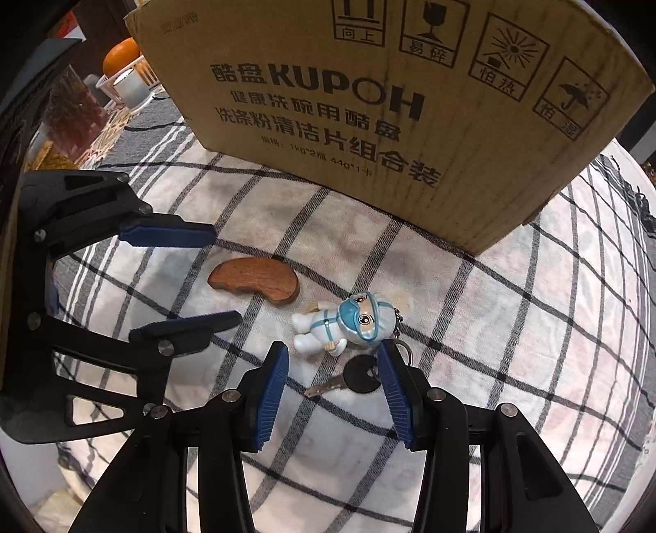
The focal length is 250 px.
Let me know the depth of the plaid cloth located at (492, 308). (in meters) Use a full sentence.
The z-distance from the camera to the plaid cloth located at (492, 308) is 0.134 meters.
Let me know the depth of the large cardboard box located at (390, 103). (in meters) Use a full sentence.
The z-distance from the camera to the large cardboard box located at (390, 103) is 0.071 meters.
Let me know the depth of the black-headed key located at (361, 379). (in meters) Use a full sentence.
The z-distance from the camera to the black-headed key located at (361, 379) is 0.126 meters.
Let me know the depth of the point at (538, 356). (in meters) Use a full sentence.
The z-distance from the camera to the point at (538, 356) is 0.123 meters.
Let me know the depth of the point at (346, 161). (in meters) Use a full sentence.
The z-distance from the camera to the point at (346, 161) is 0.119 meters.
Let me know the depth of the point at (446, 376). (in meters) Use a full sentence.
The z-distance from the camera to the point at (446, 376) is 0.126 meters.
